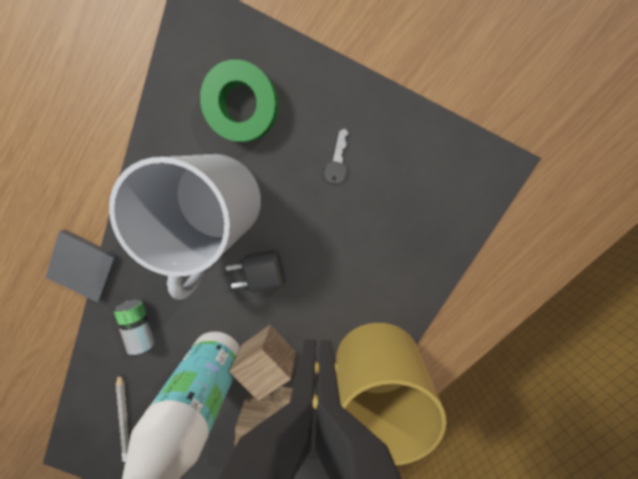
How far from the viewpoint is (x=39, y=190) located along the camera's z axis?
30.1 cm

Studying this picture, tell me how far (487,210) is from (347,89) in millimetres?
167

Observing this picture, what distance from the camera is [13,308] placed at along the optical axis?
1.120ft

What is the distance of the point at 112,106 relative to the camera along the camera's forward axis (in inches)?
10.86

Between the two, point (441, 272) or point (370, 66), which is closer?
point (370, 66)

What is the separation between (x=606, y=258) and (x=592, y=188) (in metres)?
0.522

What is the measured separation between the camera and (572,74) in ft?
0.827

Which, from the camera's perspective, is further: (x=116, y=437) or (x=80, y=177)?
(x=116, y=437)

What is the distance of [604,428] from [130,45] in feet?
2.564

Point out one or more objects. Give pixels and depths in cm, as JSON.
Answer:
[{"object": "bottle", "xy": [182, 412], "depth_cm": 23.8}, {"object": "battery", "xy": [133, 326], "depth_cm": 31.1}, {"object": "mug", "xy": [183, 213], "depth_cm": 29.5}, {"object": "key", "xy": [337, 164], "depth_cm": 27.7}, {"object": "tile", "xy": [81, 266], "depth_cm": 31.2}, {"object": "block", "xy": [264, 362], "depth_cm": 29.4}]

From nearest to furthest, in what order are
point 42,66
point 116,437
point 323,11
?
1. point 323,11
2. point 42,66
3. point 116,437

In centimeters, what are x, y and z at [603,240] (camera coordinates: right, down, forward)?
(26.7, 0.1, 28.9)

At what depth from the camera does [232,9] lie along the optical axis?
24.9cm

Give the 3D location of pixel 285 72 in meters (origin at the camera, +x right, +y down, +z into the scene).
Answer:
(-0.028, -0.140, 0.260)

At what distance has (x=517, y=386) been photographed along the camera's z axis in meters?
0.630

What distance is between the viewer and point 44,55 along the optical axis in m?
0.267

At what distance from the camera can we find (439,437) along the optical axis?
25.8 centimetres

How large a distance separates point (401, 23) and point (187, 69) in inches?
7.13
